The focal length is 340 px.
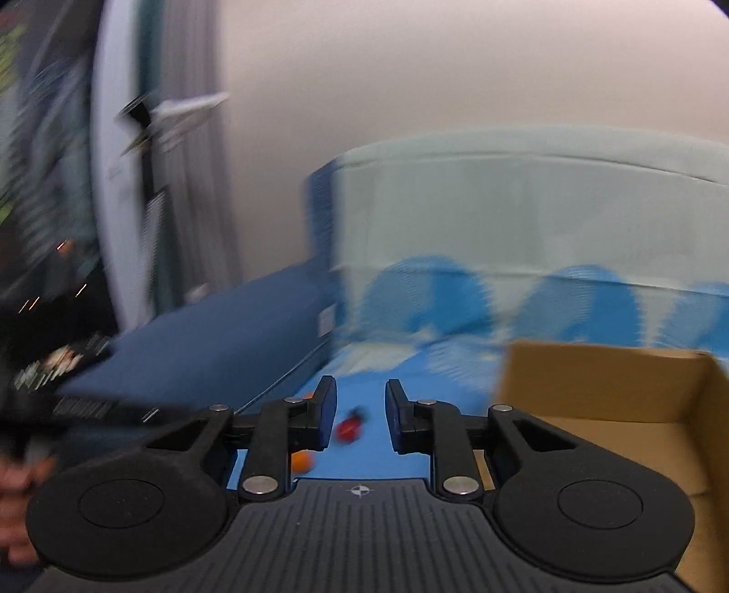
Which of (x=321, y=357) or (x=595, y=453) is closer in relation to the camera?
(x=595, y=453)

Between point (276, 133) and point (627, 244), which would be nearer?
point (627, 244)

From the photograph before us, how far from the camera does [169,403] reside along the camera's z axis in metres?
0.355

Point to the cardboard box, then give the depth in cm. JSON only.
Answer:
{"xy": [611, 388], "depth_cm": 31.6}

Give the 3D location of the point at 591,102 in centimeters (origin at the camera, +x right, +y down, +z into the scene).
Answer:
(51.6, -45.5, 52.8)

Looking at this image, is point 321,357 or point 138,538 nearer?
point 138,538

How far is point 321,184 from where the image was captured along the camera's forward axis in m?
0.707

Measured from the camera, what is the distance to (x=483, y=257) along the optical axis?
58.2 cm

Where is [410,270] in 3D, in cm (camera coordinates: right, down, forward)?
(9.4, -6.7, 63.7)

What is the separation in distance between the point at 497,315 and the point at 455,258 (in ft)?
0.422

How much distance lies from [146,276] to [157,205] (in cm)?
17.6

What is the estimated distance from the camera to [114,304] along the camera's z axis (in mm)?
1041

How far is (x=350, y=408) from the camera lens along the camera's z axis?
0.499 metres

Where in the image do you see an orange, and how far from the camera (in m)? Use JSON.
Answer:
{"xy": [302, 461], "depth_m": 0.370}

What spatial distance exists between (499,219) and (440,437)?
564 mm

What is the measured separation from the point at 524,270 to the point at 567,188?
17.3cm

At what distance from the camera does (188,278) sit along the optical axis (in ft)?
2.745

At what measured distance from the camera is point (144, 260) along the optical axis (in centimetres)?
69.9

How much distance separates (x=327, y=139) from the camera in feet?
2.754
